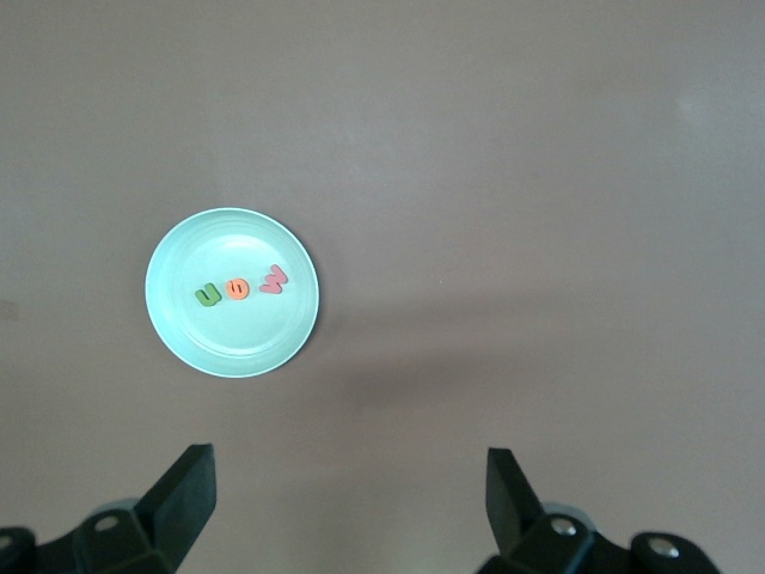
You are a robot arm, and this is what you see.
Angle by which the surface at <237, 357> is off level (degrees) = 32 degrees
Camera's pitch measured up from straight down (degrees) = 7 degrees
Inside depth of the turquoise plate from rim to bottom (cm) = 2.0 cm
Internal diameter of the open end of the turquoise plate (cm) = 18.6 cm
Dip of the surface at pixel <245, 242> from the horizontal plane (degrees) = 1 degree
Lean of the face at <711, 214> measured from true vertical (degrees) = 90 degrees
